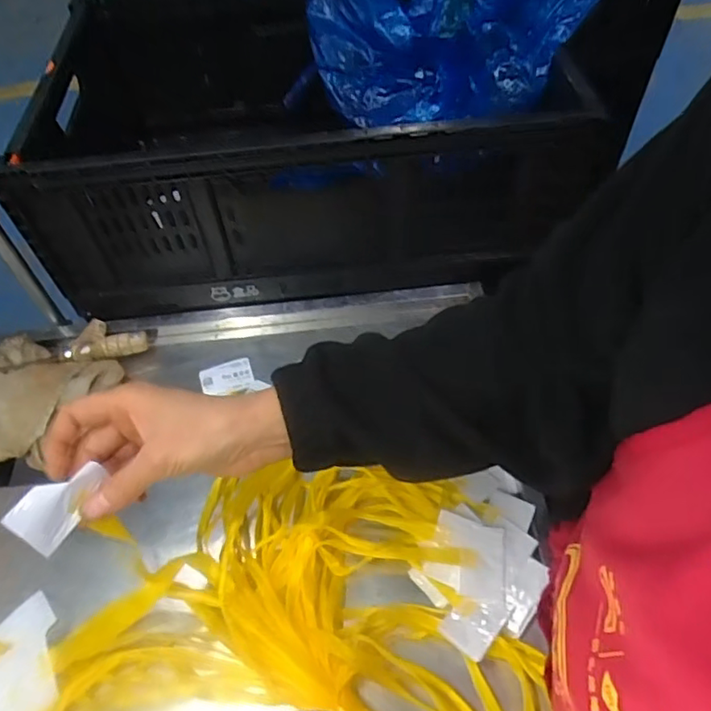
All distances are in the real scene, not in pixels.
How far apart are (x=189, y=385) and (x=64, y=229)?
24.1cm

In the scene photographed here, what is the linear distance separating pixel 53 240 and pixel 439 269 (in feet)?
1.435

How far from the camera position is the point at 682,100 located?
1.480 m

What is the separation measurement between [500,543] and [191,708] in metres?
0.302

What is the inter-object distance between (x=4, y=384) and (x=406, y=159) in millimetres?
493

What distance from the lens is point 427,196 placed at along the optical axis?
0.608 m

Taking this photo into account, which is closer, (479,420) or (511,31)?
(479,420)

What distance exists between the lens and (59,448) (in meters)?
0.379

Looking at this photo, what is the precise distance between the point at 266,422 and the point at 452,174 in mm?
344

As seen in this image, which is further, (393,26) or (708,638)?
(393,26)

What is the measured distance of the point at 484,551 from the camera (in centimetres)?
54.3

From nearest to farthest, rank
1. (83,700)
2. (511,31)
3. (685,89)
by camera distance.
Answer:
(83,700)
(511,31)
(685,89)

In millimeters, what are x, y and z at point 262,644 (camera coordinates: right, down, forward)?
(-78, 243, 499)

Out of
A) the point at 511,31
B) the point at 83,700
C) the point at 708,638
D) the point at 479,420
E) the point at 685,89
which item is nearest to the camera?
the point at 708,638

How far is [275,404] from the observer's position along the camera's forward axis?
0.382 metres

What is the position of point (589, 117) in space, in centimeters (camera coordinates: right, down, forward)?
(22.2, -22.7, 54.2)

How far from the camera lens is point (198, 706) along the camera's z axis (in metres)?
0.500

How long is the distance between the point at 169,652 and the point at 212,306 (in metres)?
0.374

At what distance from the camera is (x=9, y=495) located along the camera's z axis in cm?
60.9

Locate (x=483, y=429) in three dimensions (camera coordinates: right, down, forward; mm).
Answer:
(81, 46, 372)

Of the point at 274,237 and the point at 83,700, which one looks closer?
the point at 83,700

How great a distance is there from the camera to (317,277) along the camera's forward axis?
695 mm

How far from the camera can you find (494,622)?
0.519 m
